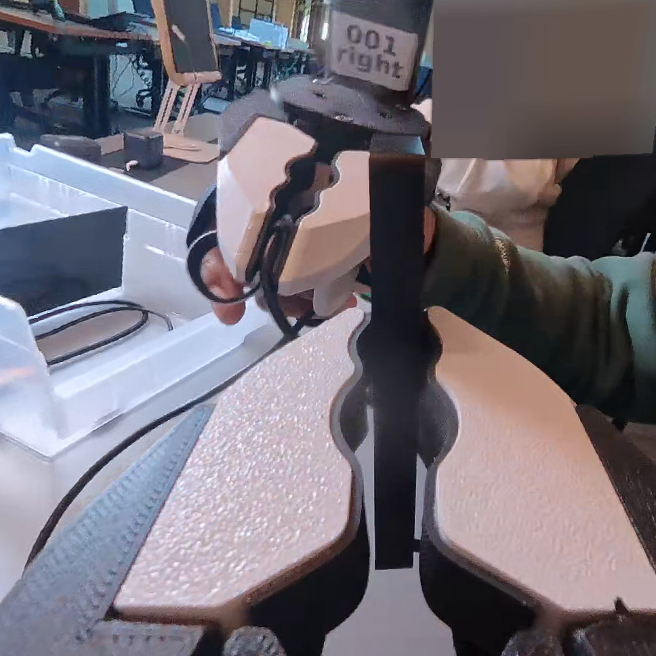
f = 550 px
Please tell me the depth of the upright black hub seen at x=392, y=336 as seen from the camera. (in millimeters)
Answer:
119 mm
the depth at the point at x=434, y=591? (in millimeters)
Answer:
71 mm
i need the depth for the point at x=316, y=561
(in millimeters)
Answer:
68 mm
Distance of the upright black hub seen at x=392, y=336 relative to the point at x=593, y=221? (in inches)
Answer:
43.3 in
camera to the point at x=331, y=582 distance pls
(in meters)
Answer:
0.069 m
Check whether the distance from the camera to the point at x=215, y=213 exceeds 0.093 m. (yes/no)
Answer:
Yes
